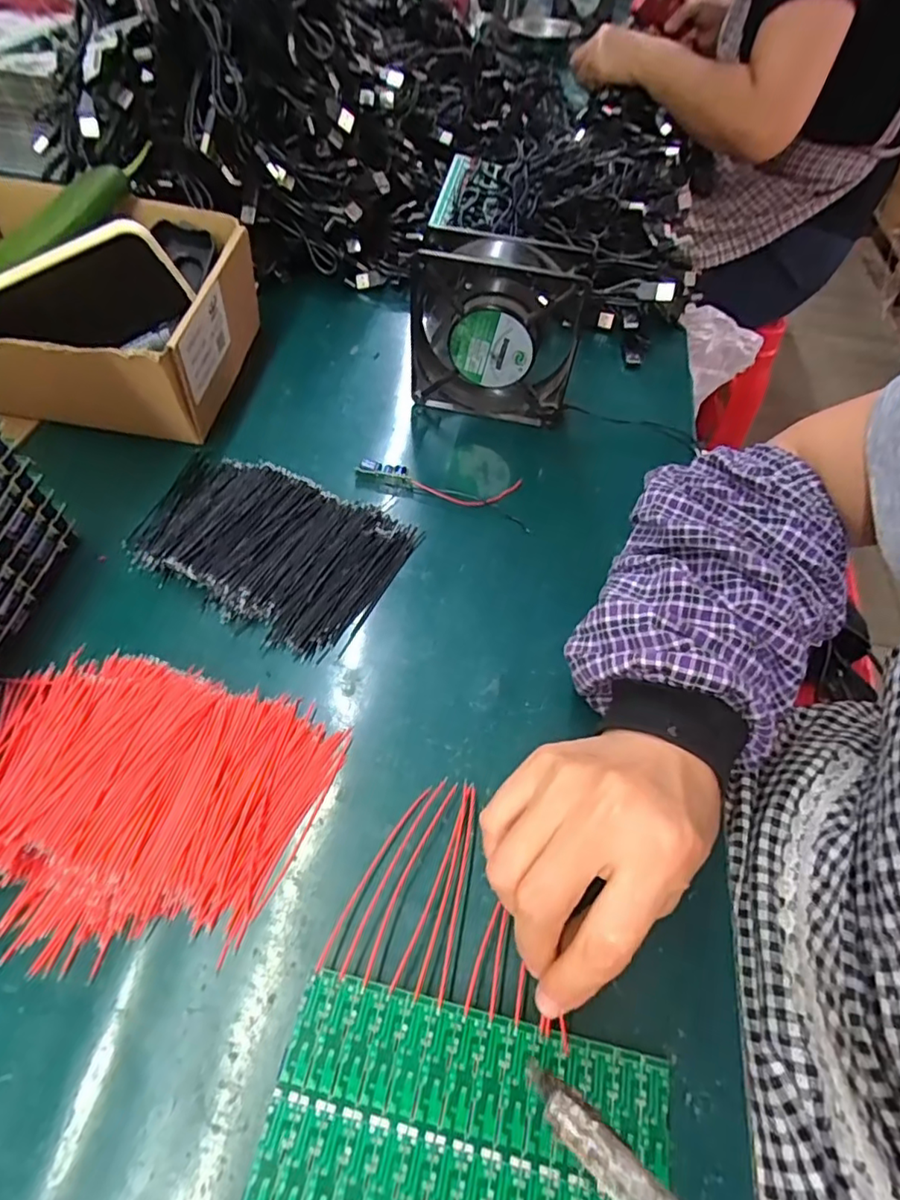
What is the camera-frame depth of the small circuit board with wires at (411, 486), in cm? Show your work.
Opposite edges: (355, 470), (518, 491)
Actual span across the line of sight: about 12.1 cm
Apparent span = sqrt((518 - 355)^2 + (491 - 470)^2) = 164 px
Focal length: about 580 px
Distance from the camera = focal length * actual span / apparent span = 580 * 12.1 / 164 = 42.8 cm
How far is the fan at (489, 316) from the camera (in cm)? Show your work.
Opposite edges: (499, 236), (499, 420)
Actual span across the line of sight: about 13.8 cm
Apparent span = 420 - 236 = 184 px
Distance from the camera = focal length * actual span / apparent span = 580 * 13.8 / 184 = 43.5 cm
